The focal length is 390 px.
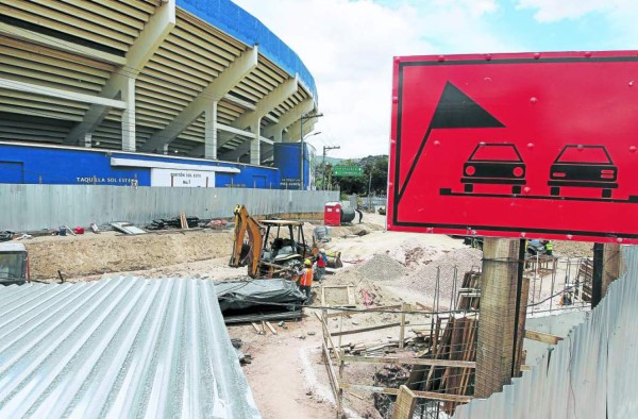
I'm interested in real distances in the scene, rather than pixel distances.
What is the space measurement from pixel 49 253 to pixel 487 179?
57.9 feet

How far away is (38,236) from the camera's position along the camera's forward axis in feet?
55.1

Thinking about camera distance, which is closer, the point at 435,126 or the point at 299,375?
the point at 435,126

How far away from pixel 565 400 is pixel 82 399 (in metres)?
3.13

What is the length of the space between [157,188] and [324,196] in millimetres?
17406

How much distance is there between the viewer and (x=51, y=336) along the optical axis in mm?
3799

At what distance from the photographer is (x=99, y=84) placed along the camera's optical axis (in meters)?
24.2

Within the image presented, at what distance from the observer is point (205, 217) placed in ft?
79.9

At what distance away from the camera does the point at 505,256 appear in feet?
6.53

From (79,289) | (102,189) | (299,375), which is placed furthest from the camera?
(102,189)

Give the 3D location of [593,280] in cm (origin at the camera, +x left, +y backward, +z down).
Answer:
(-331, -470, 85)

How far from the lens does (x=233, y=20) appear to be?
25.9m

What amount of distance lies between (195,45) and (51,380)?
26.2 metres

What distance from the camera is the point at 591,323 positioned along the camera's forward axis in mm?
2547

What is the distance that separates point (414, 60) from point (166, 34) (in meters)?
23.4

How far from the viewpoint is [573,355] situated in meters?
2.49

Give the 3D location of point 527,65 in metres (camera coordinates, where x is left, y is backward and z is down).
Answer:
(-1.08, -2.02, -0.74)

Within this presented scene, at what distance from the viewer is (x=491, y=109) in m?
2.07

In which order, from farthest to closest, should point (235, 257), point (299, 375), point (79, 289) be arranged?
point (235, 257)
point (299, 375)
point (79, 289)

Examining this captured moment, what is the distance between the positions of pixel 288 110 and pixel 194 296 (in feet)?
129

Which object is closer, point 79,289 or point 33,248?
point 79,289

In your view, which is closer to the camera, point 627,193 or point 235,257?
point 627,193

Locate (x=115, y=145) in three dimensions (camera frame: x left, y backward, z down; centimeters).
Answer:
(1621, -3106, -512)
